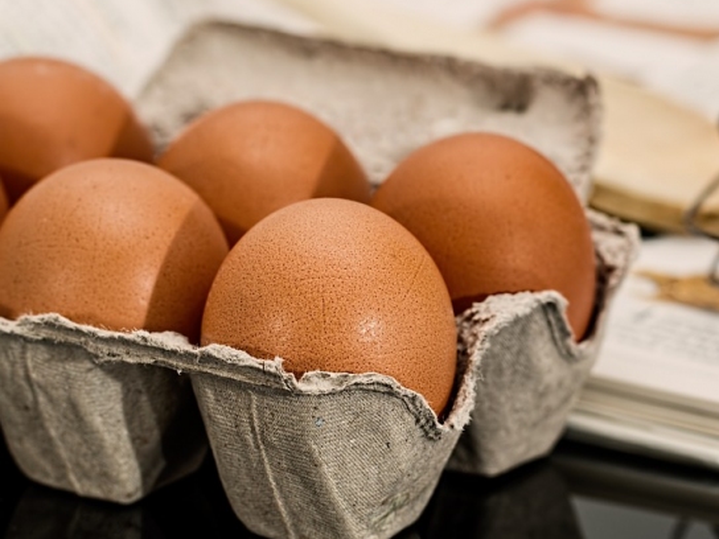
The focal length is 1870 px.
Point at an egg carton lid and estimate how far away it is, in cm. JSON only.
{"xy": [377, 97], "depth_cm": 43.8}
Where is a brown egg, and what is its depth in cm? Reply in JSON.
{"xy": [337, 297], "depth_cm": 33.6}
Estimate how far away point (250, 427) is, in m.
0.341
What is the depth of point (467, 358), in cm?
35.5
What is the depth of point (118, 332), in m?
0.347
